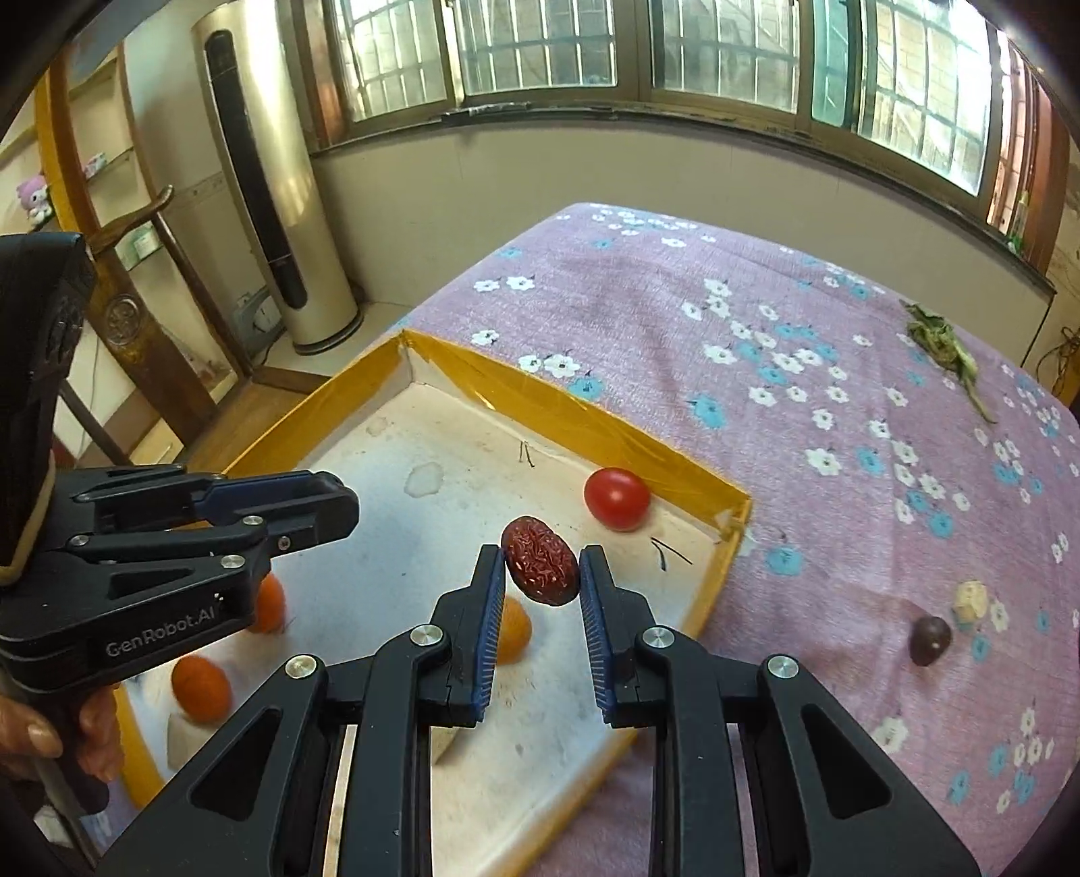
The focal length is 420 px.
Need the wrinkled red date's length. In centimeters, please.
3.0 cm

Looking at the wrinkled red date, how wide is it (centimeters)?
1.9 cm

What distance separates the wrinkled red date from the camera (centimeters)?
11.6 cm

